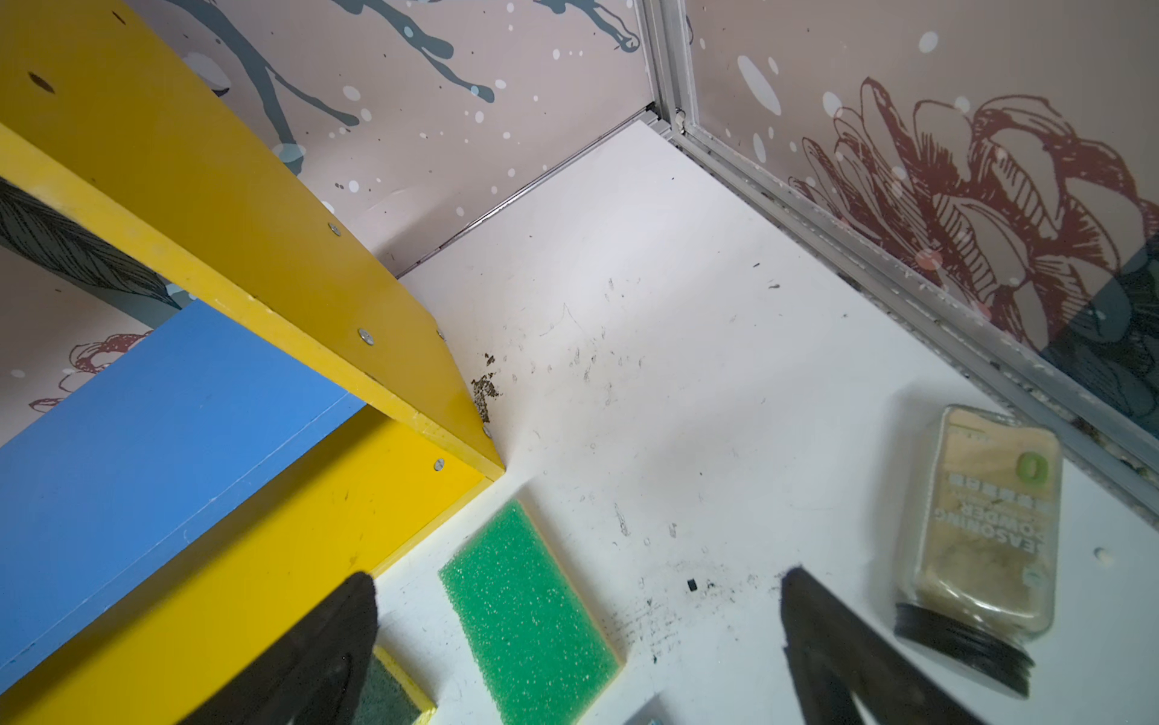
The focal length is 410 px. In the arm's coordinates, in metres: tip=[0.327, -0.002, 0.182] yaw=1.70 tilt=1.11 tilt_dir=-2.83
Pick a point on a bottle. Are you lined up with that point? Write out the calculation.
Bottle: at (980, 524)
Where the gripper would land, going straight down: (676, 629)
Offset right in the image ≈ 0.139 m
Offset up in the image ≈ 0.031 m
Image right, in the arm's axes = (cos(yaw), sin(yaw)) = (cos(1.70), sin(1.70)) = (-0.129, 0.992)
Image up, in the arm's axes = (-sin(yaw), cos(yaw)) = (-0.992, -0.129)
Move = offset right × image right + offset up × image up = 0.139 × (-0.129, 0.992) + 0.031 × (-0.992, -0.129) = (-0.049, 0.134) m
Goal = tip + move = (0.327, -0.002) + (-0.049, 0.134) = (0.278, 0.132) m
Length of the move = √((-0.049)² + 0.134²) = 0.143 m
Lined up (within 0.02 m)? 0.143 ≥ 0.02, so no
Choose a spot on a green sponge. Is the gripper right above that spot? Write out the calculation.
Green sponge: at (541, 650)
Where the gripper would land, going straight down: (676, 629)
Offset right in the image ≈ -0.076 m
Offset up in the image ≈ -0.008 m
Image right, in the arm's axes = (cos(yaw), sin(yaw)) = (cos(1.70), sin(1.70)) = (-0.129, 0.992)
Image up, in the arm's axes = (-sin(yaw), cos(yaw)) = (-0.992, -0.129)
Move = offset right × image right + offset up × image up = -0.076 × (-0.129, 0.992) + (-0.008) × (-0.992, -0.129) = (0.018, -0.074) m
Goal = tip + move = (0.327, -0.002) + (0.018, -0.074) = (0.345, -0.076) m
Length of the move = √(0.018² + (-0.074)²) = 0.076 m
Lined up (within 0.02 m)? 0.076 ≥ 0.02, so no
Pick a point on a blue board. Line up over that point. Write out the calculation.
Blue board: at (159, 446)
Where the gripper would land, going straight down: (676, 629)
Offset right in the image ≈ -0.266 m
Offset up in the image ≈ 0.083 m
Image right, in the arm's axes = (cos(yaw), sin(yaw)) = (cos(1.70), sin(1.70)) = (-0.129, 0.992)
Image up, in the arm's axes = (-sin(yaw), cos(yaw)) = (-0.992, -0.129)
Move = offset right × image right + offset up × image up = -0.266 × (-0.129, 0.992) + 0.083 × (-0.992, -0.129) = (-0.048, -0.275) m
Goal = tip + move = (0.327, -0.002) + (-0.048, -0.275) = (0.279, -0.277) m
Length of the move = √((-0.048)² + (-0.275)²) = 0.279 m
Lined up to begin with (within 0.02 m)? 0.279 ≥ 0.02, so no
